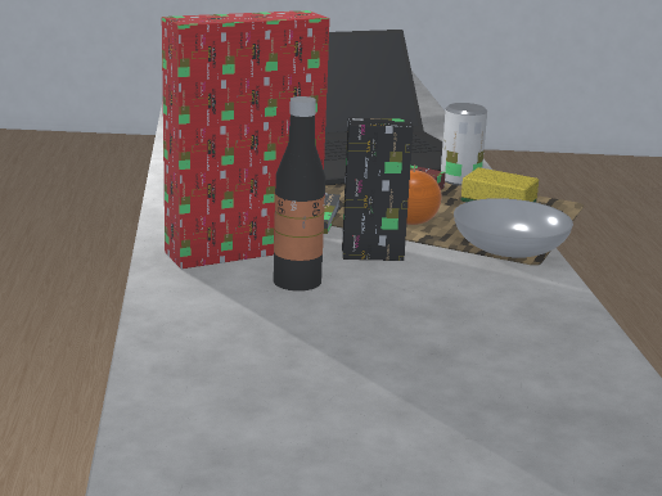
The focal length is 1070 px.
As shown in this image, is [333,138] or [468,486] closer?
[468,486]

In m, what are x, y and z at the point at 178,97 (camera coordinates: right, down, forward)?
(-0.183, -0.180, 1.265)

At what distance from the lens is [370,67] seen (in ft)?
6.399

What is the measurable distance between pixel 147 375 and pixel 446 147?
76.8cm

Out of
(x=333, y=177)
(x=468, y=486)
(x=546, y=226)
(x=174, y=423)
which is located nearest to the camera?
(x=468, y=486)

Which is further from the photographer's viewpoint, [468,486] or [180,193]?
[180,193]

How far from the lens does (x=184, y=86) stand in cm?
126.1

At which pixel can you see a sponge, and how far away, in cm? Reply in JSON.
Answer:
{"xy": [498, 185], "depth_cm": 159.2}

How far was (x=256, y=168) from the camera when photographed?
1.343 metres

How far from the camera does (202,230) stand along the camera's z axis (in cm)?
133.9

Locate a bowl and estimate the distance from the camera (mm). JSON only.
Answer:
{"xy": [513, 225], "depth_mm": 1501}

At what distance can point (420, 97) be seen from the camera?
2.274 metres

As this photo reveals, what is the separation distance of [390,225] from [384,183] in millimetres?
58

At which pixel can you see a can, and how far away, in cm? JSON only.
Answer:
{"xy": [463, 140], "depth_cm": 167.0}

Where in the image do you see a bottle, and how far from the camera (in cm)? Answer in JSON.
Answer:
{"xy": [300, 204], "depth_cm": 125.5}

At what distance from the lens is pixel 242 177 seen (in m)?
1.339

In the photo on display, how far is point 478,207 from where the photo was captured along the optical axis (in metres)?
1.501

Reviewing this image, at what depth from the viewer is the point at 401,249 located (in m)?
1.393

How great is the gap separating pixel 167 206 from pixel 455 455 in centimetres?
55.7

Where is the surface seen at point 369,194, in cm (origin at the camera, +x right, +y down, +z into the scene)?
(4.9, -6.8, 136.4)

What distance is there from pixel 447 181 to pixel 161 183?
45.5 cm
